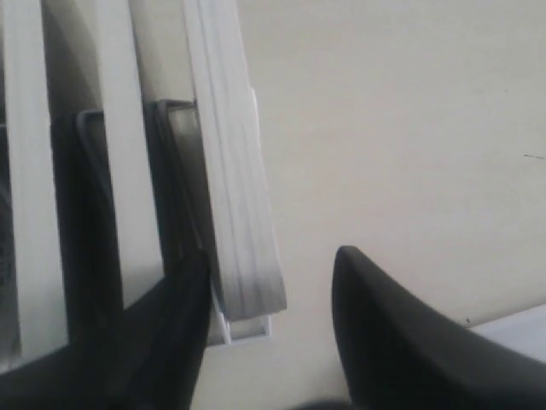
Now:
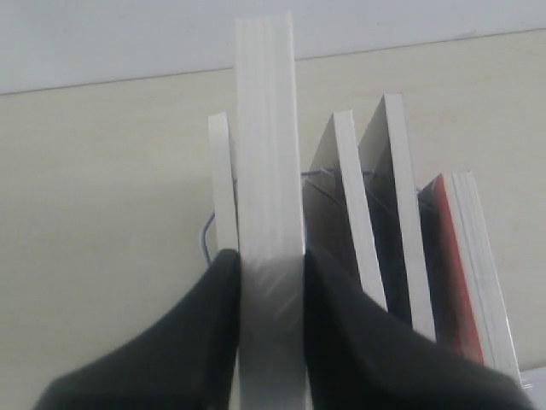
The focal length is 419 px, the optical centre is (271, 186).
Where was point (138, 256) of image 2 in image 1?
out of view
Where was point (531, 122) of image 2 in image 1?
[415, 41]
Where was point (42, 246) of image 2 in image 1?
out of view
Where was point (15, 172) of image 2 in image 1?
out of view
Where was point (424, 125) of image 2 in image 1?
[289, 49]
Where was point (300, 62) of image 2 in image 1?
out of view
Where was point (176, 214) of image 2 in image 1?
out of view
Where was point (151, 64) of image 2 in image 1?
out of view
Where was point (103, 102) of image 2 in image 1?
out of view
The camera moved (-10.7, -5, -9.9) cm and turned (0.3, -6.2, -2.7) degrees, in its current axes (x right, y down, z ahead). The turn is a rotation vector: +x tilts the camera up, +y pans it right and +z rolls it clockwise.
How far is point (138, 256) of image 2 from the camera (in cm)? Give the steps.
Match in image 1: out of view, so can't triangulate
Depth by eye ≈ 45.0 cm
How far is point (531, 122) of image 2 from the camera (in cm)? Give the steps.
Match in image 1: (415, 41)
Lens distortion: small
Without the rotation = (415, 41) rotated by (-0.3, 6.2, 2.7) degrees = (475, 45)
Disparity in y = 45 − 122 = -77 px
Pixels from centre = 45 − 186 = -141 px
Depth = (focal length × move down − pixels from centre × move ahead) / disparity = (419 × (-5) − (-141) × (-9.9)) / (-77) = (-2095 − 1395.9) / (-77) = -3490.9 / (-77) = 45.3 cm
